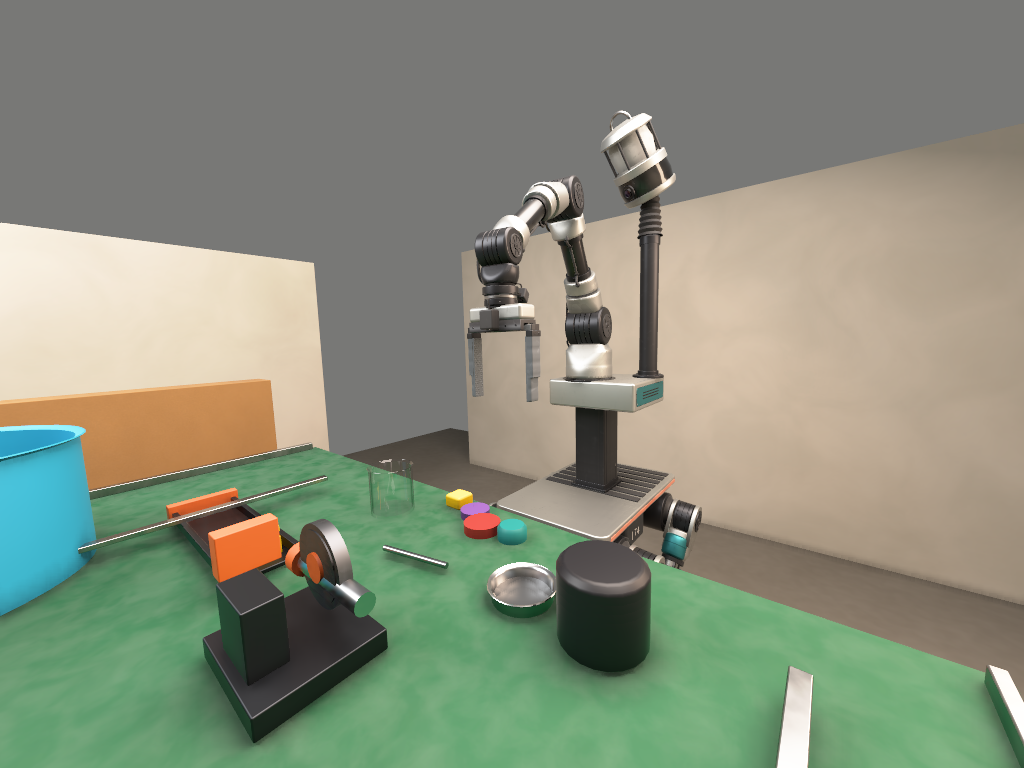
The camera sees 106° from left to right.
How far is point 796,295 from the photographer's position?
6.104 ft

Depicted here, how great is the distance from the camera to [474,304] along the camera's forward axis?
10.485 ft

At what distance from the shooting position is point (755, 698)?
1.275 feet

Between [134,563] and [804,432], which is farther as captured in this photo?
[804,432]

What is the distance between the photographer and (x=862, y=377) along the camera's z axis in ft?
5.718

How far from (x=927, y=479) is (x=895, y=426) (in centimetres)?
24.1

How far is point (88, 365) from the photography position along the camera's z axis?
4.717 ft

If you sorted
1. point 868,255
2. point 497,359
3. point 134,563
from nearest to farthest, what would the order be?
point 134,563 < point 868,255 < point 497,359

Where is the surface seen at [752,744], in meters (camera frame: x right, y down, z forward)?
(0.213, 0.319, 0.345)

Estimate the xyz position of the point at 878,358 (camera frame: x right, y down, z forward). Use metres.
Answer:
(1.598, -0.111, 1.703)

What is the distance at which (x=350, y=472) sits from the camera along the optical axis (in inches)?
43.22

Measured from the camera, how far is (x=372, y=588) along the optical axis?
0.578 metres

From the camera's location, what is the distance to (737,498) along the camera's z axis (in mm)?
2115

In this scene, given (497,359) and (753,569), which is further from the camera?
(497,359)

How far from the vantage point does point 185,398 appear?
1.283 meters

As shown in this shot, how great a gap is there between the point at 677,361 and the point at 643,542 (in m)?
1.012

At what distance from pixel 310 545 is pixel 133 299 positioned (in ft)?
5.565

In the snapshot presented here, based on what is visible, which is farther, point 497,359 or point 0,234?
point 497,359

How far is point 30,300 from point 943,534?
11.721 feet

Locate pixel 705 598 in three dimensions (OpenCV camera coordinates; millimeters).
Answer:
(266, 295, 537)

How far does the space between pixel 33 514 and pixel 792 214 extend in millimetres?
2582

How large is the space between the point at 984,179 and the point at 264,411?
284.0cm

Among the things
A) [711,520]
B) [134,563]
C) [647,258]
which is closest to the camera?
[134,563]
